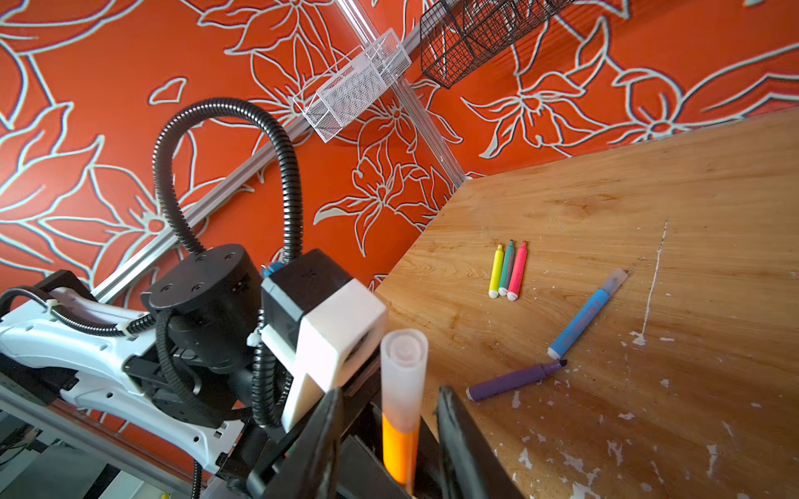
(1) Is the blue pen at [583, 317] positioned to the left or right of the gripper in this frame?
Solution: right
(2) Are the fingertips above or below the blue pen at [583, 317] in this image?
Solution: below
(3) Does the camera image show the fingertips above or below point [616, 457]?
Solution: above
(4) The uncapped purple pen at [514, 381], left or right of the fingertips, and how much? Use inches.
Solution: 6.0 to the right
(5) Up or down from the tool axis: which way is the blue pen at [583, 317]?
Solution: down
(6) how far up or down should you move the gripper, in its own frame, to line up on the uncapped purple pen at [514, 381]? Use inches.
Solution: 8.0 down
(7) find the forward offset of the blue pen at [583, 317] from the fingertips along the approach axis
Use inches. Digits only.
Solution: 7.6
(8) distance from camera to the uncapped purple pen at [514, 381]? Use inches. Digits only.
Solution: 13.1
